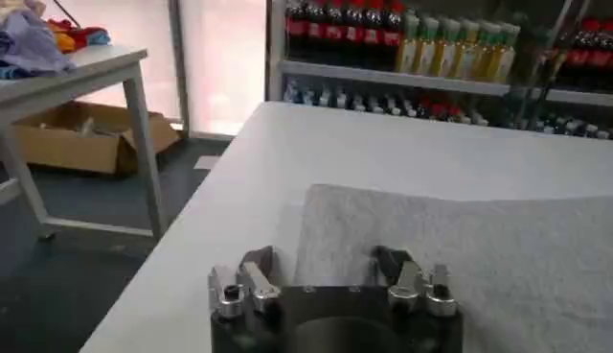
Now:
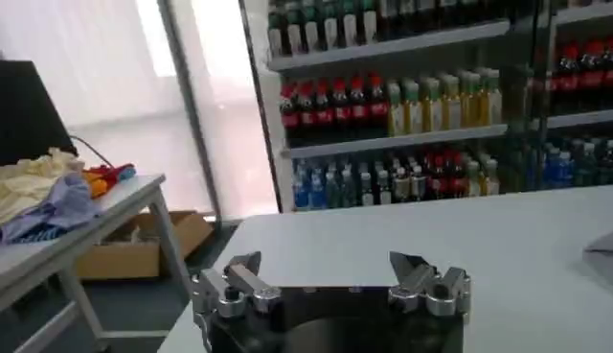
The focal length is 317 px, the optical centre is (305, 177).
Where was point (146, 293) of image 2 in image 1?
[97, 188]
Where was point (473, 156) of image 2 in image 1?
[466, 113]
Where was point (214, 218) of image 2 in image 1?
[181, 126]
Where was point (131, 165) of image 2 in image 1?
[104, 30]
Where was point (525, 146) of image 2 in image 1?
[520, 113]
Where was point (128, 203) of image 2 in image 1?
[103, 69]
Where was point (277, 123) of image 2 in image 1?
[278, 27]
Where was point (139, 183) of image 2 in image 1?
[115, 52]
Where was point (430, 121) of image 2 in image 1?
[439, 65]
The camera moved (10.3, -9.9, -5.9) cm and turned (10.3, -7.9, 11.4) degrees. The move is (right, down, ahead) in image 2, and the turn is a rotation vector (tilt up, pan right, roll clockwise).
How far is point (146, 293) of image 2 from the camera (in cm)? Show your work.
Match in image 1: (97, 188)
Lens distortion: small
Without the rotation = (97, 188) rotated by (-10.3, 7.9, -11.4) degrees = (160, 278)
Disparity in y = 278 - 293 = -15 px
Pixels from centre = 278 - 177 = 101 px
Depth = (focal length · move down - pixels from centre · move ahead) / disparity = (317 · (-9.9) - 101 · (-5.9)) / (-15) = (-3138.3 - (-595.9)) / (-15) = -2542.4 / (-15) = 169.5 cm
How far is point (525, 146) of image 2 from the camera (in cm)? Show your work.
Match in image 1: (520, 113)
Lens distortion: small
Without the rotation = (520, 113) rotated by (-10.3, 7.9, -11.4) degrees = (568, 118)
Disparity in x = 568 - 525 = 43 px
Pixels from centre = 568 - 305 = 263 px
Depth = (focal length · move right - pixels from centre · move ahead) / disparity = (317 · 10.3 - 263 · (-5.9)) / 43 = (3265.1 - (-1551.7)) / 43 = 4816.8 / 43 = 112.0 cm
